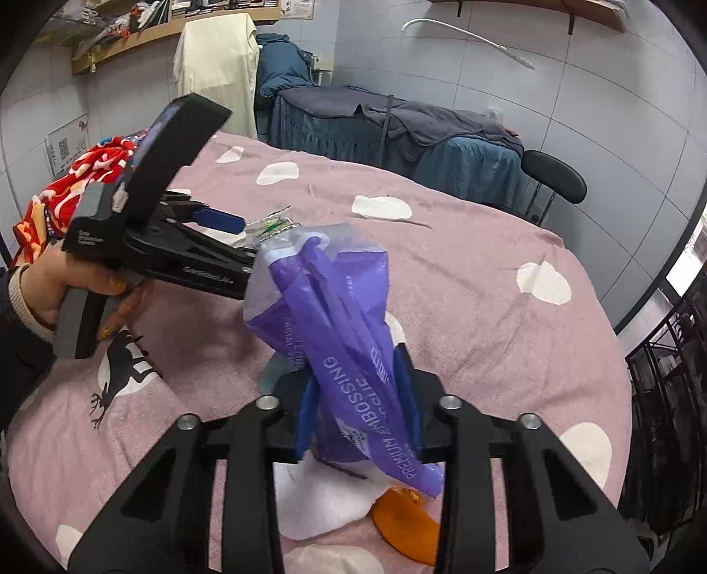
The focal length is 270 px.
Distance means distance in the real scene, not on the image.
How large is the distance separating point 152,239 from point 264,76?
2268mm

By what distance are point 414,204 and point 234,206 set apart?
0.234 metres

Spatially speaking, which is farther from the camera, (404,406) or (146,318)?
(146,318)

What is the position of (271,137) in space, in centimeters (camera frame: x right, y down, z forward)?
(-65.2, -110.6, 174.5)

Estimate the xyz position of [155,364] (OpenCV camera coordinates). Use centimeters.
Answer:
(-14.8, 5.8, 15.1)

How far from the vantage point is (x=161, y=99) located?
1.168 metres

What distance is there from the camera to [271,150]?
0.505m

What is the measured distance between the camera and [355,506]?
12.1 cm

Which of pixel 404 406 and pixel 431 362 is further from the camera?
pixel 431 362

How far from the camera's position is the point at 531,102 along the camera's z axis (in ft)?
2.700

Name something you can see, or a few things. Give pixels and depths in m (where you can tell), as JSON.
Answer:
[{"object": "red patterned cloth", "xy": [57, 194]}, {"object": "white tissue", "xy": [322, 499], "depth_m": 0.117}, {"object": "orange scrap", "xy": [407, 523]}, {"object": "purple plastic bag", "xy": [340, 327], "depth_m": 0.092}]

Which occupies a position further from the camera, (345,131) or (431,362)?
(345,131)

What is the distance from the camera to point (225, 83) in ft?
3.329

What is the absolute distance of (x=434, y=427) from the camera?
0.072 metres

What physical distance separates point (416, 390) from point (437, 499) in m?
0.119

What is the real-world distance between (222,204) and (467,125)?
814 mm

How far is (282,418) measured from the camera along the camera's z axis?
75 mm

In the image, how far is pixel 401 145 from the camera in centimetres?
73.7
